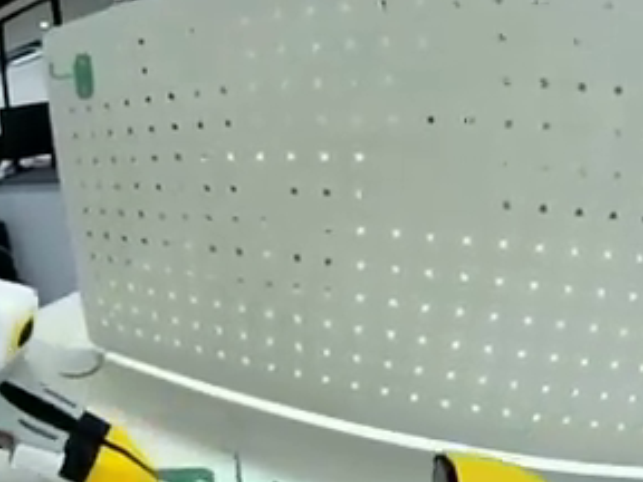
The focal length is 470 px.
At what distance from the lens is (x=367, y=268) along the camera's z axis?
1.126ft

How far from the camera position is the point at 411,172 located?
0.311 meters

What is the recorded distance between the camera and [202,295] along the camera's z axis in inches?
16.06

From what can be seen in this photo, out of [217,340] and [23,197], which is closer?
[217,340]

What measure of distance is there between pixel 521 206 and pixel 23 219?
2.438 metres

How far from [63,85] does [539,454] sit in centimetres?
54.8

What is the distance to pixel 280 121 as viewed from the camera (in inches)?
13.12

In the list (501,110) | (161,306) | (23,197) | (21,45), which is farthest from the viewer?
(21,45)

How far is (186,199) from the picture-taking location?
1.261ft

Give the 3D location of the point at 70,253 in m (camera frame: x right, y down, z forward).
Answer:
(-1.204, 0.061, 2.049)

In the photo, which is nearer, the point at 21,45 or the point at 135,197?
the point at 135,197

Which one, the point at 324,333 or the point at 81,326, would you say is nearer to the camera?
the point at 324,333

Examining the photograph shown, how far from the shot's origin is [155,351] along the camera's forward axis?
453 millimetres

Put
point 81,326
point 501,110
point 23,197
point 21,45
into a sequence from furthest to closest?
point 21,45 > point 23,197 > point 81,326 > point 501,110

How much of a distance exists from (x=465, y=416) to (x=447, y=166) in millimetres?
190

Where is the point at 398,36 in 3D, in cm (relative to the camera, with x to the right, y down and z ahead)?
(5.6, -13.0, 28.6)

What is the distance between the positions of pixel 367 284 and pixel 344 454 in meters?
0.142

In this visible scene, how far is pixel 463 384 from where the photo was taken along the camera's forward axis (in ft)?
1.114

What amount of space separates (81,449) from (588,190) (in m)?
0.357

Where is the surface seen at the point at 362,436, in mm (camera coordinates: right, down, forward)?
(43, 165, 382)

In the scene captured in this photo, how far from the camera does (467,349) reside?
331 millimetres

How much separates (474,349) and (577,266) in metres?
0.095

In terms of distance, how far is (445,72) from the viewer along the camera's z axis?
28.3 centimetres
